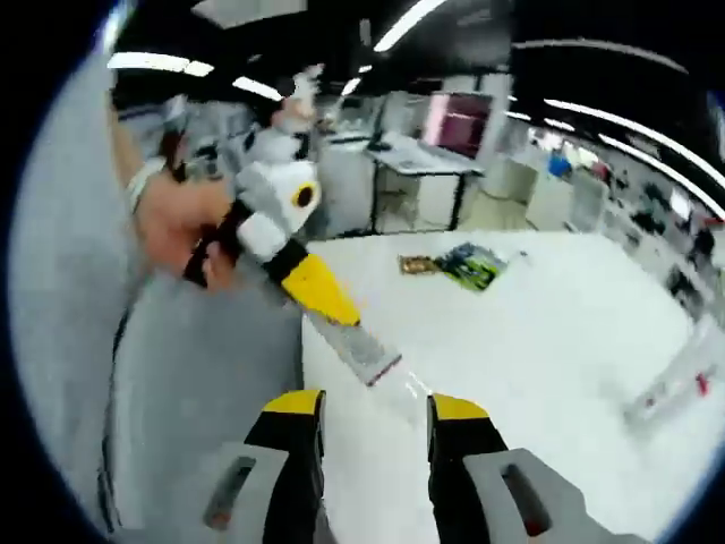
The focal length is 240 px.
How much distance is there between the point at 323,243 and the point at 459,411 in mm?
433

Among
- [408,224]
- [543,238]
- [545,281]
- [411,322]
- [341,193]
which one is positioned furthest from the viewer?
[408,224]

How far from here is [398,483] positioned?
0.16 metres

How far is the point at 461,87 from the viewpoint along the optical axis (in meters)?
3.08

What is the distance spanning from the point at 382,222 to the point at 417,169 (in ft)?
5.03

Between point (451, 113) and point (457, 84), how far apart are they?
428.9 centimetres

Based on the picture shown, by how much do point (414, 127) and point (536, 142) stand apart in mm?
2721

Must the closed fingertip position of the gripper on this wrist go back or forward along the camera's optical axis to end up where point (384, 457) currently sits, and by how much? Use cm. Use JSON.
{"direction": "forward", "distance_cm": 5.1}

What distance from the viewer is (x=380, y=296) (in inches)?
13.92

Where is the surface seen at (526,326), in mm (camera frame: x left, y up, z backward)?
(-224, -65, -306)

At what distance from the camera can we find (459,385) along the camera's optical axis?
23.9 cm

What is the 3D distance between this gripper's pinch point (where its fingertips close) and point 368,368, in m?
0.02

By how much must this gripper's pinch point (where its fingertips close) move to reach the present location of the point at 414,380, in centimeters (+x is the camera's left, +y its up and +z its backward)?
(-3.0, -5.1, -12.0)

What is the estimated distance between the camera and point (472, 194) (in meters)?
3.17

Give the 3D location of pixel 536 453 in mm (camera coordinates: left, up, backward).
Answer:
(-166, -178, -160)

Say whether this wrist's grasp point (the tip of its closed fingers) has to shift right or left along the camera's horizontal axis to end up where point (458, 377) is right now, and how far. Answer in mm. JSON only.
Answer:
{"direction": "right", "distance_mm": 81}

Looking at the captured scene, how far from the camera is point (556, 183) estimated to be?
6.074 feet

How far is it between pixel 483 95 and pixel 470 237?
0.43 m

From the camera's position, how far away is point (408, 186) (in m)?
2.03

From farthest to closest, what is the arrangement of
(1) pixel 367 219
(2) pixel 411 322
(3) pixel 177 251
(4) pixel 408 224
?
1. (4) pixel 408 224
2. (1) pixel 367 219
3. (2) pixel 411 322
4. (3) pixel 177 251

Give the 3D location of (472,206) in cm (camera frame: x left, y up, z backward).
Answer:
(-120.8, 96.8, -274.1)

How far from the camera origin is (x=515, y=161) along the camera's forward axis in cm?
258.0

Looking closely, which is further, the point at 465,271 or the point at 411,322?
the point at 465,271

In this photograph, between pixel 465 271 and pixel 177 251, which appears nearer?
pixel 177 251

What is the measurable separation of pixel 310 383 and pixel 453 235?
43.7cm

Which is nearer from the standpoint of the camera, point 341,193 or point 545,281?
point 545,281

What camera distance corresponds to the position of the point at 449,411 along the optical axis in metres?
0.09
